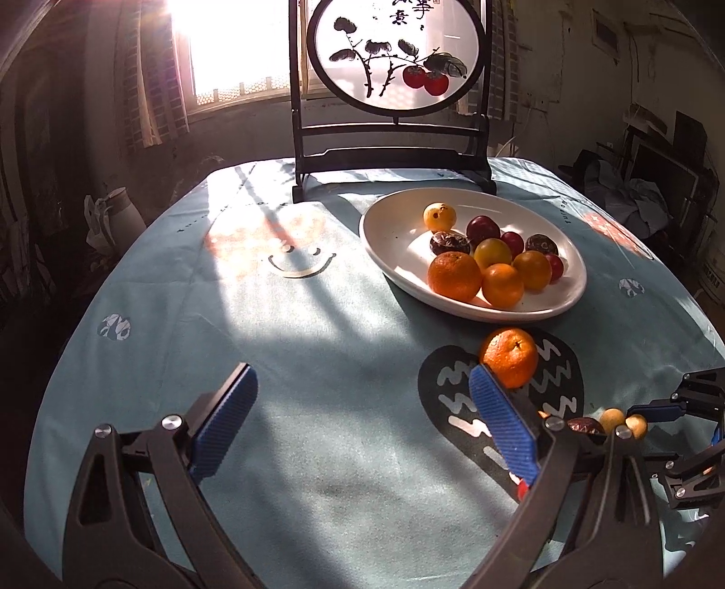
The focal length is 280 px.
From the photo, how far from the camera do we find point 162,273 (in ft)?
0.859

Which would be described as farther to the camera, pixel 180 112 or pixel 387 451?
pixel 180 112

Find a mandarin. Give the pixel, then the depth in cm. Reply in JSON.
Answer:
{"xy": [510, 358], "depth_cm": 16.3}

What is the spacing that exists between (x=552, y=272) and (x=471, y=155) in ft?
1.126

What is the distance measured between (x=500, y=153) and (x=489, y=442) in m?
1.238

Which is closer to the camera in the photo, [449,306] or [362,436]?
[362,436]

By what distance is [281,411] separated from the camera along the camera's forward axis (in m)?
0.164

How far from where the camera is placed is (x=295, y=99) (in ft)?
1.235

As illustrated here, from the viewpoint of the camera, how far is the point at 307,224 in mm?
348

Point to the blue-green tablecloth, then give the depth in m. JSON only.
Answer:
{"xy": [272, 317], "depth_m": 0.227}

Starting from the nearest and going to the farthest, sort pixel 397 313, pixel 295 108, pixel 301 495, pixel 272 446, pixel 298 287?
pixel 301 495 < pixel 272 446 < pixel 397 313 < pixel 298 287 < pixel 295 108

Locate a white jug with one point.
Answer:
(120, 213)

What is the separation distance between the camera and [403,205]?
1.148 feet

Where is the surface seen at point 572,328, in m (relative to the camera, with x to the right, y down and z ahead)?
(0.204, 0.040, 0.212)

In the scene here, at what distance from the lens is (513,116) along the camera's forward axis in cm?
81.1

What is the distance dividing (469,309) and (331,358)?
106mm

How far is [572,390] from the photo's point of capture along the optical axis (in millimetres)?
165

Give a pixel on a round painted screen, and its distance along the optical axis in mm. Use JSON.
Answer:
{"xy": [394, 55], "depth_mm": 346}

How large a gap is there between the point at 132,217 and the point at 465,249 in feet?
3.106

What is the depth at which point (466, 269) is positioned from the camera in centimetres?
21.2

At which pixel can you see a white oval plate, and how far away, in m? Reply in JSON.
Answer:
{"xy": [385, 227], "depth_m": 0.319}

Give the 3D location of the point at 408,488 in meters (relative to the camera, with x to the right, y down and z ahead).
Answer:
(0.026, 0.115, 0.127)
